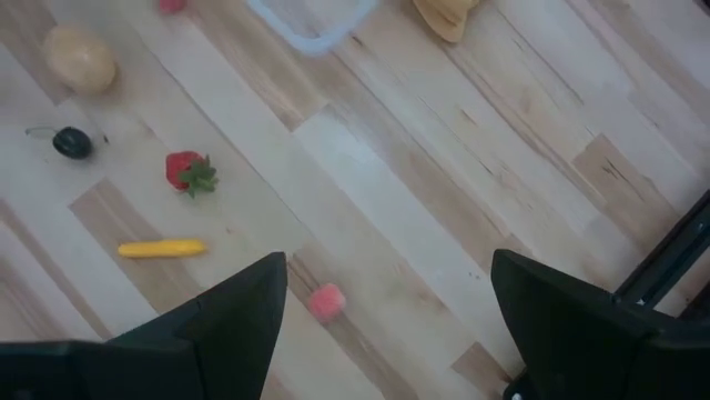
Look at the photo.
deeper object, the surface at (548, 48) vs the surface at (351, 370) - the surface at (548, 48)
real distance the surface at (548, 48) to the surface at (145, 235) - 40.1 centimeters
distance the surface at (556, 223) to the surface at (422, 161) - 13.4 centimeters
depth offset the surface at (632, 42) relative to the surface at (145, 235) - 5.8 centimeters
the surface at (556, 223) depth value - 32.2 centimeters
